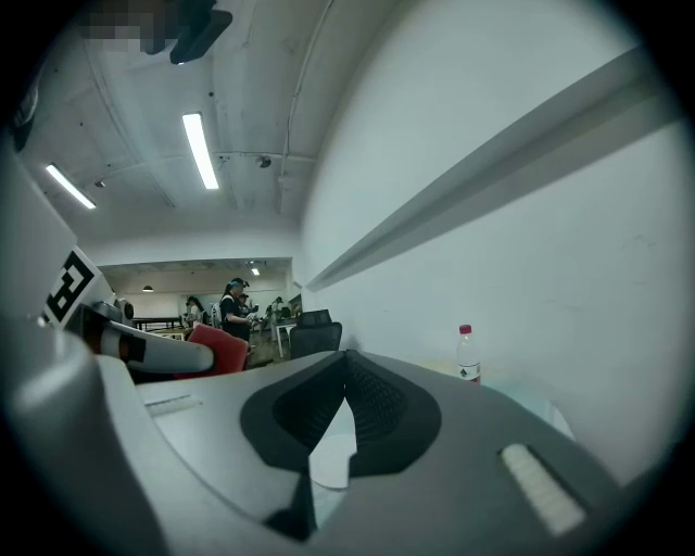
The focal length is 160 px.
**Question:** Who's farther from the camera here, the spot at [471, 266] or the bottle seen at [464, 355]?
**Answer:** the spot at [471, 266]

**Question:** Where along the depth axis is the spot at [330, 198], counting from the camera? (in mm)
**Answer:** 1560 mm

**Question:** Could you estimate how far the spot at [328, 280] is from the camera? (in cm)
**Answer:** 222.8 cm

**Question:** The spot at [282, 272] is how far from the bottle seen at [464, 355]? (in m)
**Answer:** 5.541 m

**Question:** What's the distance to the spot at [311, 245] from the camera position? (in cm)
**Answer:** 234.1 cm

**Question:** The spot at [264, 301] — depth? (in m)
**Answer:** 4.912 m

